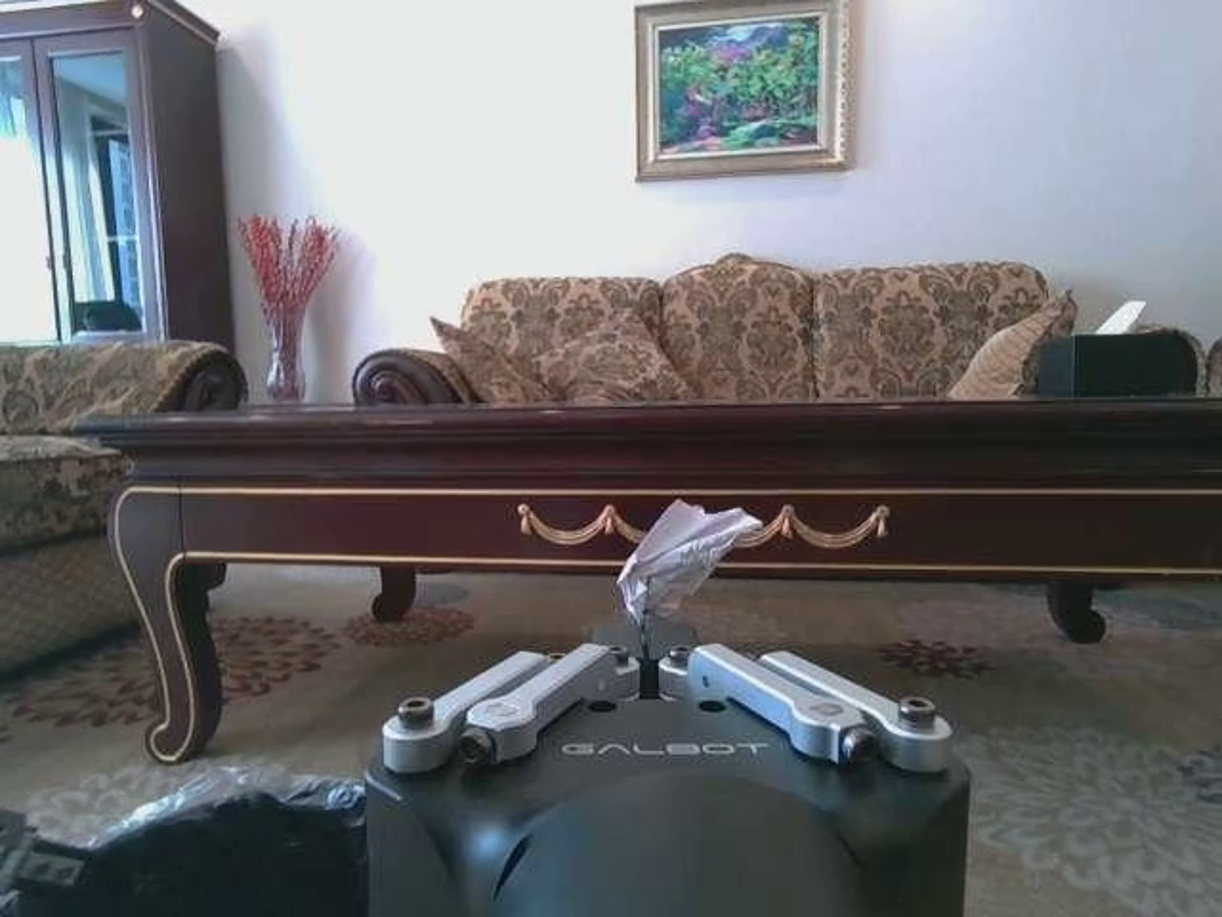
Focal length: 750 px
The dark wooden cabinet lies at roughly 298.2 centimetres from the camera.
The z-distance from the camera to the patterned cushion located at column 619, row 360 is 250.9 centimetres.
